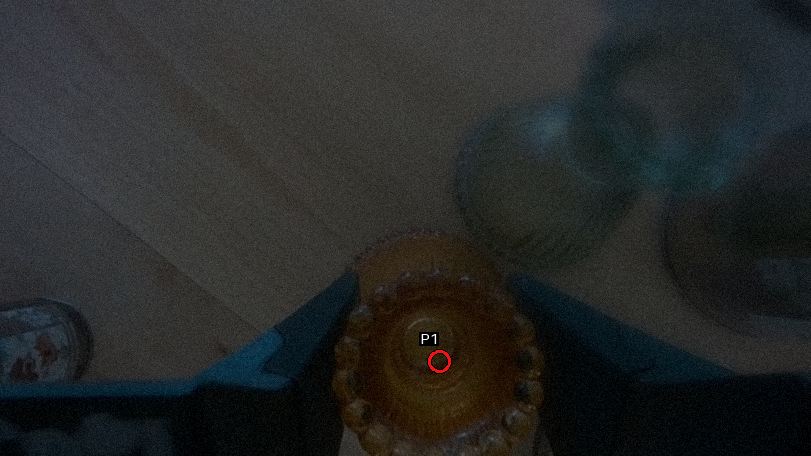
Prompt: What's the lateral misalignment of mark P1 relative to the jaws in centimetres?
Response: left: 0.4 cm

